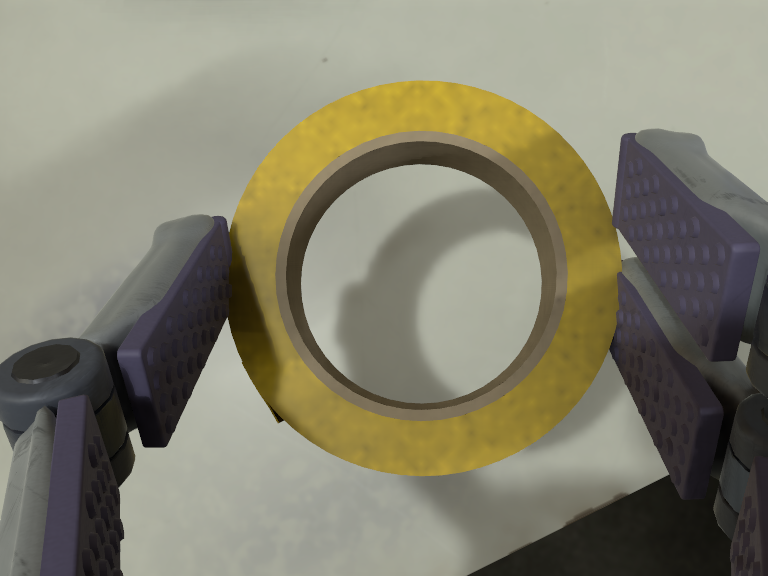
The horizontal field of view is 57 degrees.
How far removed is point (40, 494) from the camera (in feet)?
0.249

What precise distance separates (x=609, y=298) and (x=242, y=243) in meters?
0.073

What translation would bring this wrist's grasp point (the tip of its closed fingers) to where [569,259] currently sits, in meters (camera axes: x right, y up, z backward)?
(0.030, 0.005, -0.008)

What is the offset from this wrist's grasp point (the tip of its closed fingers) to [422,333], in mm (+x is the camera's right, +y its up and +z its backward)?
(6, -15, -97)

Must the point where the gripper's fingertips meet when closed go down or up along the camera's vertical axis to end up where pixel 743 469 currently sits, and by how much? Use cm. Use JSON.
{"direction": "down", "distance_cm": 2.6}

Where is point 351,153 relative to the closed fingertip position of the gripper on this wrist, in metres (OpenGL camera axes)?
(-0.013, 0.026, -0.013)

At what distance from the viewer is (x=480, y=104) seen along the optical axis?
14.3 cm

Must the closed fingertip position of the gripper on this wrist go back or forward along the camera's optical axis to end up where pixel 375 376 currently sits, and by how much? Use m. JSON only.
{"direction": "forward", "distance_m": 0.097}

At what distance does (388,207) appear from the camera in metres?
0.232

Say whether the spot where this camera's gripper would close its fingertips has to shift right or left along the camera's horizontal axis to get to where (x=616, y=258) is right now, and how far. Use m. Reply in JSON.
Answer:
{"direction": "right", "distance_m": 0.039}

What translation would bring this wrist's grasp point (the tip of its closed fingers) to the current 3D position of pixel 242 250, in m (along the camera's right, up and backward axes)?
(-0.035, 0.007, -0.012)

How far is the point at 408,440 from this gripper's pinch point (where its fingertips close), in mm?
31

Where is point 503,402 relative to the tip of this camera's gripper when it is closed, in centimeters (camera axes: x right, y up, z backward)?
(1.6, -2.3, -0.7)

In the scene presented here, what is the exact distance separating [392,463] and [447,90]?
2.94 inches

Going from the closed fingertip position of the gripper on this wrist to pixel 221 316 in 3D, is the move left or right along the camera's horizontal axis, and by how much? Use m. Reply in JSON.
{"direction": "left", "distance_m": 0.037}

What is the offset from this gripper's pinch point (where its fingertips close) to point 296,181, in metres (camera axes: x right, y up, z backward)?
(-0.024, 0.021, -0.013)

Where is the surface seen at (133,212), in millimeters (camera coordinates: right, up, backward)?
(-83, 25, -236)

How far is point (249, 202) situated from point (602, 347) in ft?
0.247

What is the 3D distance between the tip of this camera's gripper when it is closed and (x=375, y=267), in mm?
101

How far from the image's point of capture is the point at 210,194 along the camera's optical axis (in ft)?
0.773
